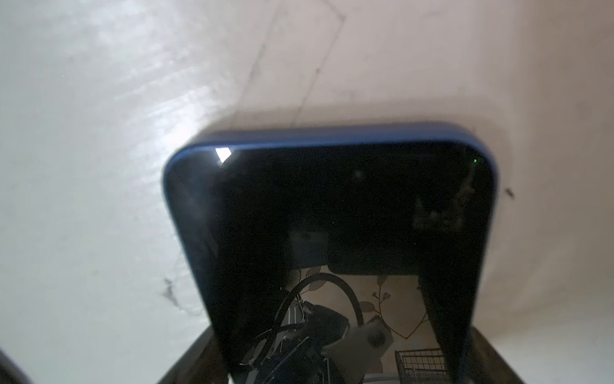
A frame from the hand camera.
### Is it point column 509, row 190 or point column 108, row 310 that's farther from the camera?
point column 108, row 310

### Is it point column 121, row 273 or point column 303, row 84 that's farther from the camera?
point column 121, row 273

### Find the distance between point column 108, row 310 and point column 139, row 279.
1.8 centimeters

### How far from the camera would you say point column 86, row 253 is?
9.1 centimeters

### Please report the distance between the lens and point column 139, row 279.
9.4 centimeters

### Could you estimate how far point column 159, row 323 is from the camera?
10.3 centimeters

